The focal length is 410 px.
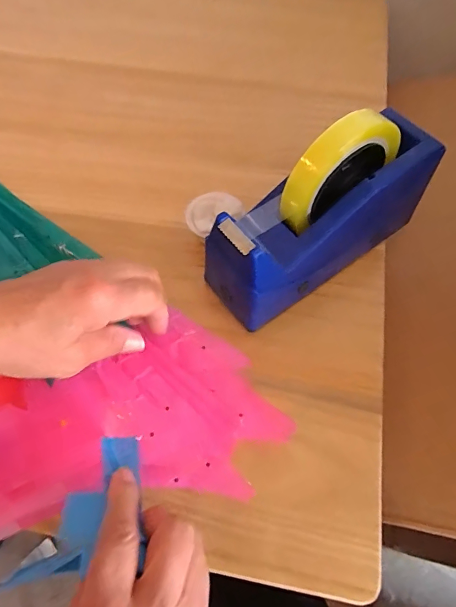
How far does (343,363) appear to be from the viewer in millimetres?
341

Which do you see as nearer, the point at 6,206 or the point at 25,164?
the point at 6,206

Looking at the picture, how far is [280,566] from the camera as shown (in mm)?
273

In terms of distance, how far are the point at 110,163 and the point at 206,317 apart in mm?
222

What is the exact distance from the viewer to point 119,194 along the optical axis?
435 millimetres

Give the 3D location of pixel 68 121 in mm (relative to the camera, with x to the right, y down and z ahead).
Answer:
(-191, -217, 490)

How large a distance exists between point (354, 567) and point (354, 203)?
0.251 metres

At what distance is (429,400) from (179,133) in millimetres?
398

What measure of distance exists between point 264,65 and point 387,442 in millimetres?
489

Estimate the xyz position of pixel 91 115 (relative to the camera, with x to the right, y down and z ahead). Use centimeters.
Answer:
(-16.5, -22.7, 49.4)

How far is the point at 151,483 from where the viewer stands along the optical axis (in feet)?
0.966

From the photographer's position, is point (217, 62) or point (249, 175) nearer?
point (249, 175)

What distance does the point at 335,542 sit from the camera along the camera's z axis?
275 millimetres

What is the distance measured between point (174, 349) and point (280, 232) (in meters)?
0.120

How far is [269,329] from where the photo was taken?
352 mm

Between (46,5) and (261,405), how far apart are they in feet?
2.110

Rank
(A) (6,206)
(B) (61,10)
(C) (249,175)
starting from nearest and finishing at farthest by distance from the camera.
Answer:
(A) (6,206) < (C) (249,175) < (B) (61,10)

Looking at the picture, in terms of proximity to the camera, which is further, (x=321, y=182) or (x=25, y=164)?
(x=25, y=164)

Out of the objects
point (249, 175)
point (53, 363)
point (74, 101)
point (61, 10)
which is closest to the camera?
point (53, 363)

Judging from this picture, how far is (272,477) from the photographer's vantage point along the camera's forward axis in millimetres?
298

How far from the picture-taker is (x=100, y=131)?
1.585 ft

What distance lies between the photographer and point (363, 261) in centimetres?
39.0

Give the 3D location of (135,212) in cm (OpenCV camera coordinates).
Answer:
(-9.5, -9.4, 42.2)
